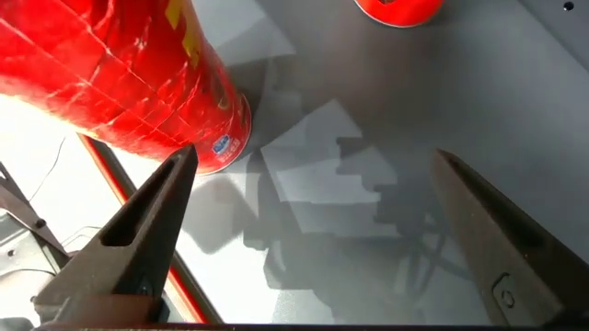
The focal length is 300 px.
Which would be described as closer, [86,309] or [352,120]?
[86,309]

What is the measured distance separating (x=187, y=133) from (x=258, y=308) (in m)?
0.120

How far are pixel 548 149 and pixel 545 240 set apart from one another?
172mm

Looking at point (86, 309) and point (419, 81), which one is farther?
point (419, 81)

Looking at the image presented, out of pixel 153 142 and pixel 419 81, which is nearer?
pixel 153 142

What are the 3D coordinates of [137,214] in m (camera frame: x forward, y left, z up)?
(0.085, 0.044, -0.014)

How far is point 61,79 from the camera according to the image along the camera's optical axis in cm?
7.2

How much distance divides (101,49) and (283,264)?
15.3 centimetres

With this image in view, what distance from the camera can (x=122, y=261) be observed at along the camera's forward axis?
0.228ft

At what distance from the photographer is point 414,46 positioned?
220mm

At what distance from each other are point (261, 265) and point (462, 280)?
0.126 metres

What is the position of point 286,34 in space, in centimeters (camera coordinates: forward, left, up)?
(22.1, 0.5, 9.6)

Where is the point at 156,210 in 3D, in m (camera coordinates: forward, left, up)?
(0.085, 0.038, -0.013)

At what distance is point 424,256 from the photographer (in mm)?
190

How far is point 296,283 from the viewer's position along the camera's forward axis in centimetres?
18.6

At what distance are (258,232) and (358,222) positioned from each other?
0.064 metres

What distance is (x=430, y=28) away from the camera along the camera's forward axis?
0.729 feet

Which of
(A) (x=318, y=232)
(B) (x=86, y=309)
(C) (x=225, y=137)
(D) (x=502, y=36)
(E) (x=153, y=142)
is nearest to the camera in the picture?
(B) (x=86, y=309)

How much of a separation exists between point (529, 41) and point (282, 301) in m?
0.252

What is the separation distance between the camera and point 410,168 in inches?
7.95

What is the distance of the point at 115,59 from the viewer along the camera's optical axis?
0.246 feet

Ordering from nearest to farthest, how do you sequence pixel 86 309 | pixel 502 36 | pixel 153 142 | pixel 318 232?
1. pixel 86 309
2. pixel 153 142
3. pixel 318 232
4. pixel 502 36

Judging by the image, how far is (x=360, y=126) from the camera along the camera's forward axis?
0.207 meters
